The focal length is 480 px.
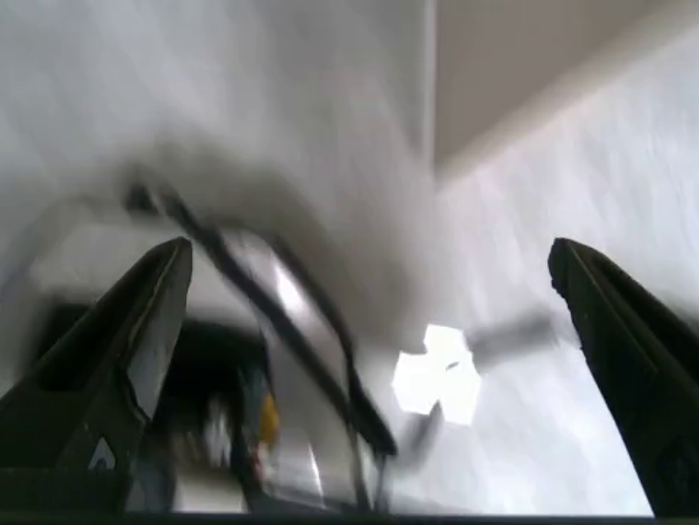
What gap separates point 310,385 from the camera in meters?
0.57

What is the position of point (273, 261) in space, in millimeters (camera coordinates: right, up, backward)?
(-95, 1, -592)

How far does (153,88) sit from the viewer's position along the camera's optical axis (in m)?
0.73

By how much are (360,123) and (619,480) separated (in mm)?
684

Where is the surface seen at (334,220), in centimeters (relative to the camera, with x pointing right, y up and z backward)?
(-2.3, 6.3, -72.8)

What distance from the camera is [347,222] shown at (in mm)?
726

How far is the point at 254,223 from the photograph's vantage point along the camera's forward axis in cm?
73.9

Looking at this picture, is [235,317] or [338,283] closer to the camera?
[235,317]

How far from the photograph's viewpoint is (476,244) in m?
0.71

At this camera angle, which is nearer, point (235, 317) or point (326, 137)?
point (235, 317)

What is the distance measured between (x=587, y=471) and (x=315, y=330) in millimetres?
516

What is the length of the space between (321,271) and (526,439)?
41.7 cm

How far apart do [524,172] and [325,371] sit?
0.41 metres

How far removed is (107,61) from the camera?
73.2 centimetres

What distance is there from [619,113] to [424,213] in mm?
308

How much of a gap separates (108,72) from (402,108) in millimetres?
459

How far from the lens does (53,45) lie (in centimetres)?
73.7

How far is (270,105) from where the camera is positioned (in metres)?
0.72

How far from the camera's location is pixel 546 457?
76.1cm

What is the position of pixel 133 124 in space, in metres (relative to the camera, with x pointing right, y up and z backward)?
(-0.338, 0.215, -0.739)
